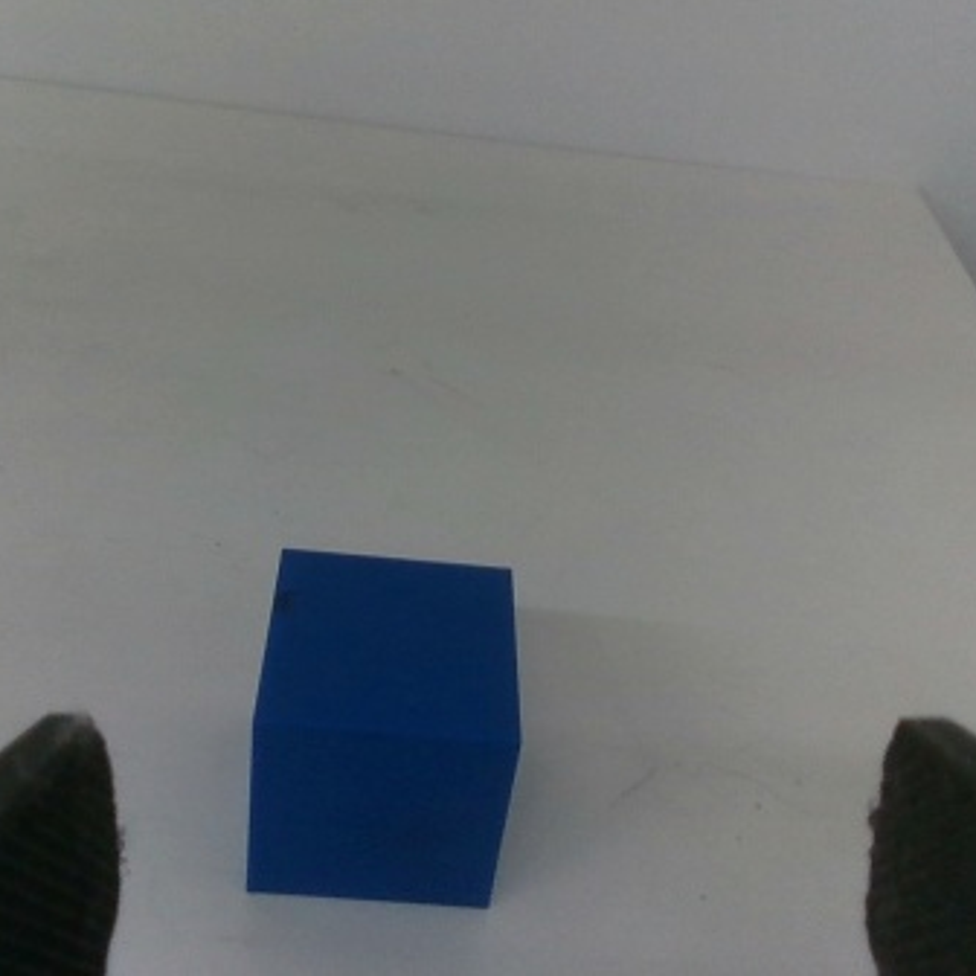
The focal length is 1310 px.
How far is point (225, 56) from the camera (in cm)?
60.9
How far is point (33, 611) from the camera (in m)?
0.329
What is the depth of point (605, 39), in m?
0.597
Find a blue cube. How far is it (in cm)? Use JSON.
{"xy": [384, 718], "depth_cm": 24.0}
